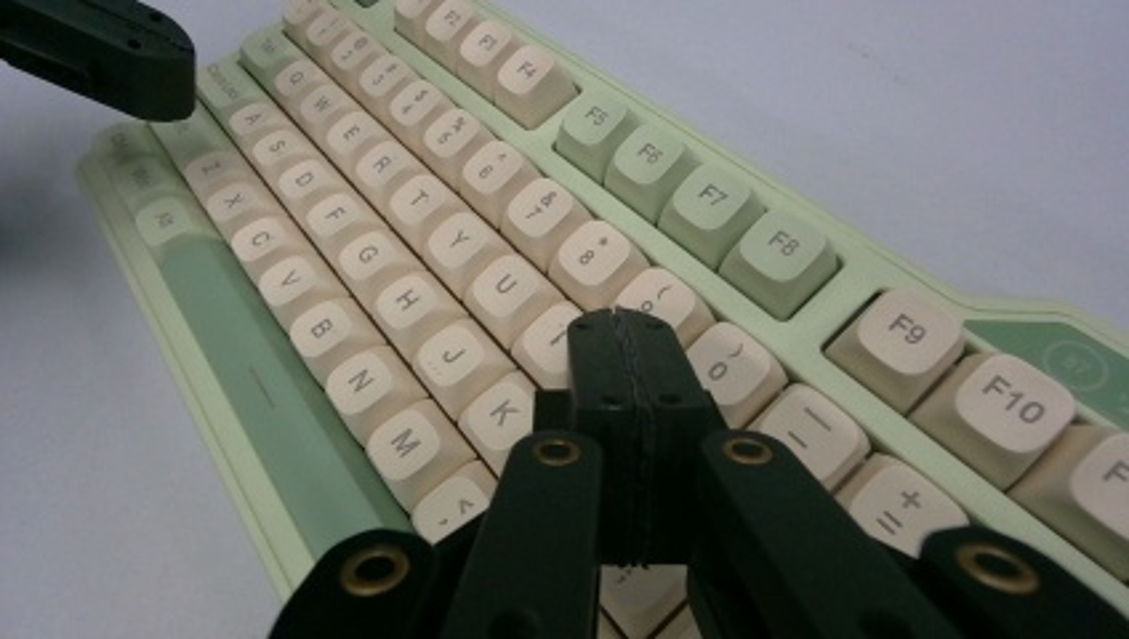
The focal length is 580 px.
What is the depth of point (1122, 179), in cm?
15.6
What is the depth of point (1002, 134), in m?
0.17
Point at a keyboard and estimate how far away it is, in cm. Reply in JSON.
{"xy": [416, 193], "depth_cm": 15.0}
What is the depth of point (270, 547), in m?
0.12
